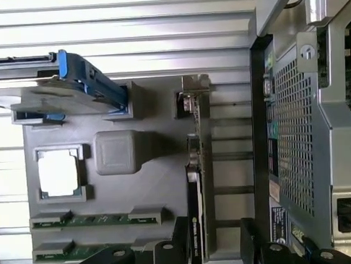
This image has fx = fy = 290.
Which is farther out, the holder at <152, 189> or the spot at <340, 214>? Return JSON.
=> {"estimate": "holder at <152, 189>"}
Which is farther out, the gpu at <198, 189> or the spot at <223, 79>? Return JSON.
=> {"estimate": "spot at <223, 79>"}
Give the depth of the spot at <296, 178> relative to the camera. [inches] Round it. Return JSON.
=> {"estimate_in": 8}
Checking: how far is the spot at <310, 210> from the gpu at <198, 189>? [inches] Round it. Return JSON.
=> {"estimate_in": 4}
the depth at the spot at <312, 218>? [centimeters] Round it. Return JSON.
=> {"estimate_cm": 18}
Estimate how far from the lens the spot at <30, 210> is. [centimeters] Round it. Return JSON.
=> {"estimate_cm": 34}
